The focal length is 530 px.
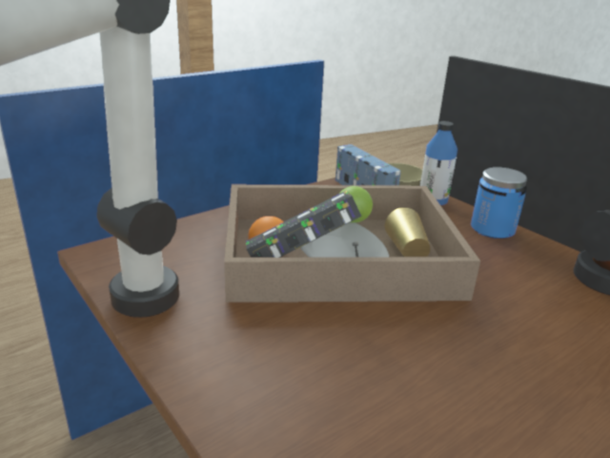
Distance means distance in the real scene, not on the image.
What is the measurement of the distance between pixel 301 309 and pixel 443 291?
23.2cm

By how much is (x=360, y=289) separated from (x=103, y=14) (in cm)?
53.1

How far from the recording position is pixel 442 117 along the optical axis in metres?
1.509

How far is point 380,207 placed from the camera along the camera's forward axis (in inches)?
43.76

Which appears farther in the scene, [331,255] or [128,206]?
[331,255]

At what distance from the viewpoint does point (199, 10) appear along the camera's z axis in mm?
2001

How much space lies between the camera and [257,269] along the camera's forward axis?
82.0cm

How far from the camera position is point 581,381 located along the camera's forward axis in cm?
72.6

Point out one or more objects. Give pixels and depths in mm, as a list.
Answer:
- jar [498,202]: 1040 mm
- bottle [439,163]: 1164 mm
- box [363,169]: 1197 mm
- cup [407,233]: 952 mm

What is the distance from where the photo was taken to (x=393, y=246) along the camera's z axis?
1024 millimetres

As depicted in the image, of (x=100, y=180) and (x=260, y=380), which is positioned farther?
(x=100, y=180)

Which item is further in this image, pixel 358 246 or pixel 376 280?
pixel 358 246

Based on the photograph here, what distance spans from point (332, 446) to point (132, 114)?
47.4 centimetres

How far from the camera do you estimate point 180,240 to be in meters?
1.012

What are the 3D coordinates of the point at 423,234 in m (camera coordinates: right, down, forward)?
(0.210, 0.009, 0.953)

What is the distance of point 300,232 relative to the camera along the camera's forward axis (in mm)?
865

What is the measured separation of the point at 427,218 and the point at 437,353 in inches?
14.36

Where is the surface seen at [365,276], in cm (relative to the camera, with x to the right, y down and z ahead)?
(9.5, 7.4, 84.2)
